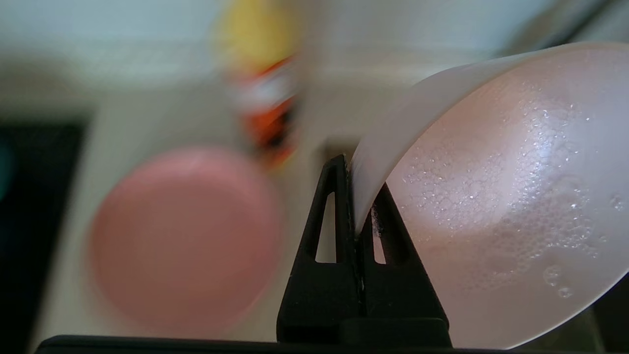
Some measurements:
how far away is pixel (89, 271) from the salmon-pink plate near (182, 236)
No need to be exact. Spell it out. ten centimetres
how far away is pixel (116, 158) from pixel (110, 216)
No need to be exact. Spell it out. eight centimetres
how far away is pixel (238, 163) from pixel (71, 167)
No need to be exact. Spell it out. twenty-one centimetres
